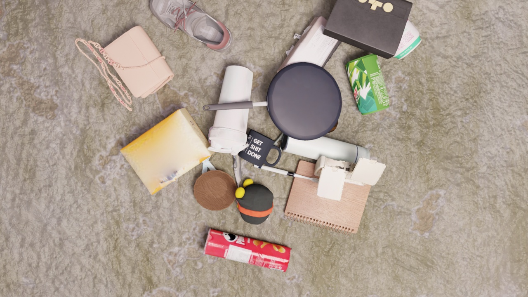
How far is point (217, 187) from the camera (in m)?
1.012
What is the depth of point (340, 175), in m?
0.877
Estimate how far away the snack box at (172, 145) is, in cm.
98.4
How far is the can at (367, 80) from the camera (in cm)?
99.3
